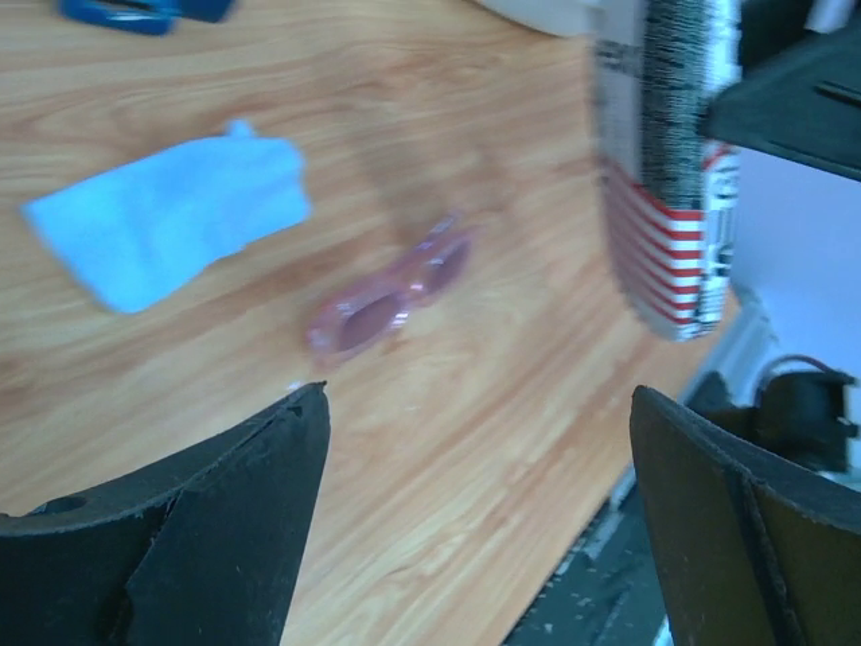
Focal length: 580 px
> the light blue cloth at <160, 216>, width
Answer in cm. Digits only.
6.2
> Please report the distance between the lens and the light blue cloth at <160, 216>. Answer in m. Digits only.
0.283
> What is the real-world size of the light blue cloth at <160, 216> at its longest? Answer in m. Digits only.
0.133
